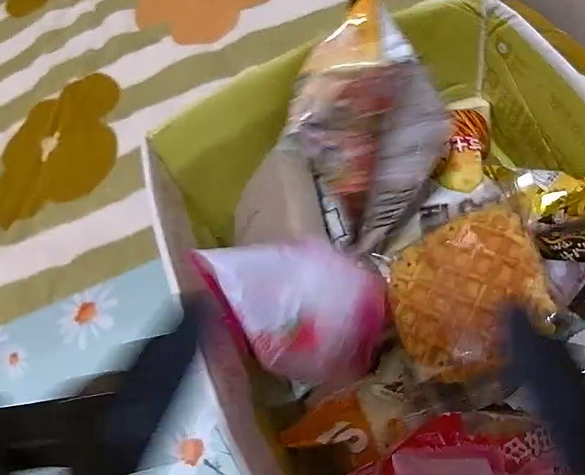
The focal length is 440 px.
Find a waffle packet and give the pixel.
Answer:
[459,296]

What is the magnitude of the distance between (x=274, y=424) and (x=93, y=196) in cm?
49.9

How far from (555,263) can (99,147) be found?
2.064 feet

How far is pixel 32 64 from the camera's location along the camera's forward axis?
74.4cm

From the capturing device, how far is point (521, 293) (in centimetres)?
18.5

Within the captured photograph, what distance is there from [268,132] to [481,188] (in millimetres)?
138

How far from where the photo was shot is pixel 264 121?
0.271m

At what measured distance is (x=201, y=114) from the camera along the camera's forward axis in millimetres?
250

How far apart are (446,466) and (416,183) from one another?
147 millimetres

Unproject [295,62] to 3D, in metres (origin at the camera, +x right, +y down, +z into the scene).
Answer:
(0.000, -0.106, 0.255)

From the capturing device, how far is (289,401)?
25.6 cm

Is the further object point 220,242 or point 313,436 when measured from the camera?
point 220,242

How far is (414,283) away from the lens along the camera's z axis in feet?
0.682

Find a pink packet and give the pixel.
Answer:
(286, 304)

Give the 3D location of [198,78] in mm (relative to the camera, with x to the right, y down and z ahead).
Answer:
(-155, -248, 666)

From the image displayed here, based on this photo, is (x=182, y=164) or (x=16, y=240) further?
(x=16, y=240)

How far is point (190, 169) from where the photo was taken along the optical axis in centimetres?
26.4

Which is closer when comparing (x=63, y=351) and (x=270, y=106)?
(x=270, y=106)

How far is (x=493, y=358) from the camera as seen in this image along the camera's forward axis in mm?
175
